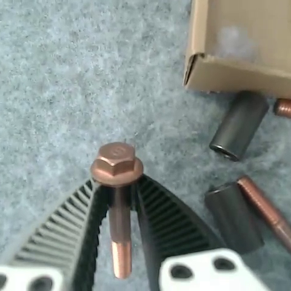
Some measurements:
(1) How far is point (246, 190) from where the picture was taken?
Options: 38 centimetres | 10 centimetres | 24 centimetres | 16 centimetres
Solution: 16 centimetres
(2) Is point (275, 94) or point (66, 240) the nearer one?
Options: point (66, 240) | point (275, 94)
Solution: point (66, 240)
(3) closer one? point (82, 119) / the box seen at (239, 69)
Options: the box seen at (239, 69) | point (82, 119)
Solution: the box seen at (239, 69)
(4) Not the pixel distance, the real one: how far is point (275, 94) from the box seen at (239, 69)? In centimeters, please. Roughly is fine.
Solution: 4 centimetres.
